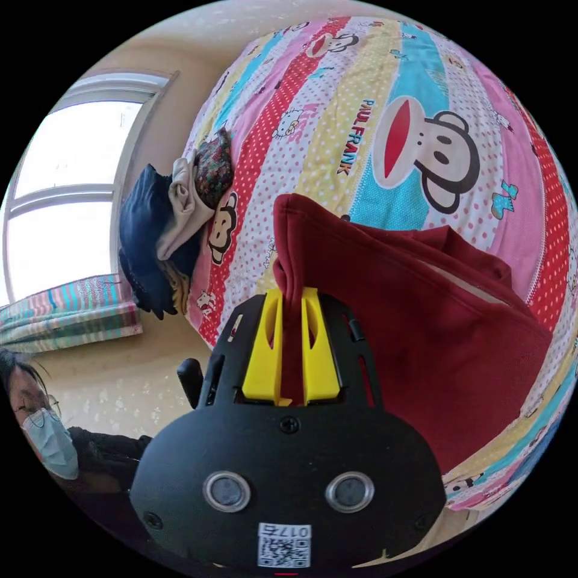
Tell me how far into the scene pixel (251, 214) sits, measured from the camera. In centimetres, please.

roughly 36.1 centimetres

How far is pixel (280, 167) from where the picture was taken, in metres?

roughly 0.289 metres

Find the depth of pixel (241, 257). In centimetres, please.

roughly 40.7 centimetres

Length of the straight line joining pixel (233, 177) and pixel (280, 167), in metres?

roughly 0.186 metres

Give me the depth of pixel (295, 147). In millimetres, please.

roughly 256 millimetres

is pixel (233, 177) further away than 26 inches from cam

no

